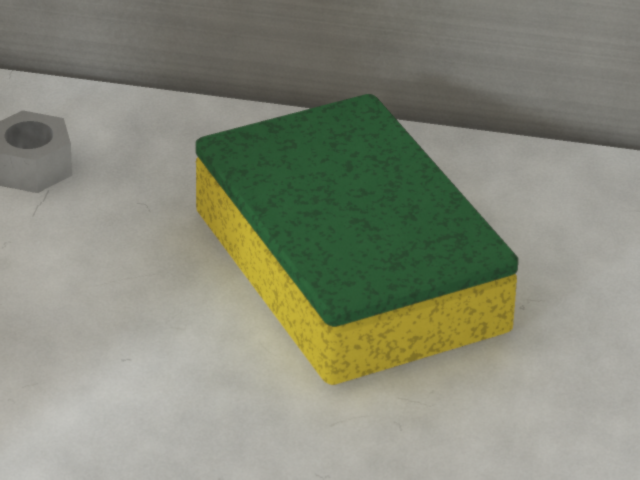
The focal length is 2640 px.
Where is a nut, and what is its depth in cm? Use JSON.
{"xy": [34, 151], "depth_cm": 86.9}
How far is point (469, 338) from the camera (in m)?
0.81
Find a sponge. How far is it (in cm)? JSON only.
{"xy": [355, 238], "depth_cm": 80.9}
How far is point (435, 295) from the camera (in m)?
0.79
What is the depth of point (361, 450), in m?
0.78
